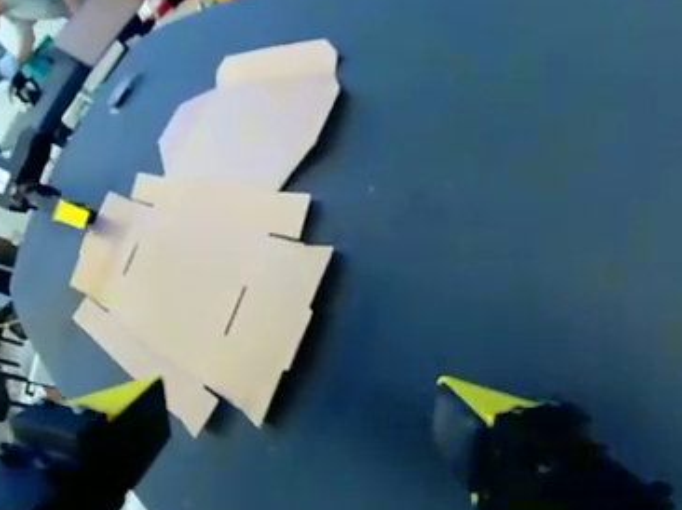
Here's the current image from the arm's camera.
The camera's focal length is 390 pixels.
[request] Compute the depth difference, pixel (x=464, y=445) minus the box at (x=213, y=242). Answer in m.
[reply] Around -0.264 meters
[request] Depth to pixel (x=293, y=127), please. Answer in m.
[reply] Around 0.361 meters
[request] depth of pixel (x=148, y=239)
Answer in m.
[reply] Around 0.410 meters
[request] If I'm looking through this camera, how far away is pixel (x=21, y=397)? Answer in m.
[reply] Around 1.924 meters
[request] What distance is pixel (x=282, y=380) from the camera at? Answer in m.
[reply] Around 0.274 meters
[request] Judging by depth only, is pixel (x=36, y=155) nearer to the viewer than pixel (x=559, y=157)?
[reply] No
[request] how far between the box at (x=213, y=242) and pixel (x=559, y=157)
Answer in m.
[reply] Around 0.305 meters
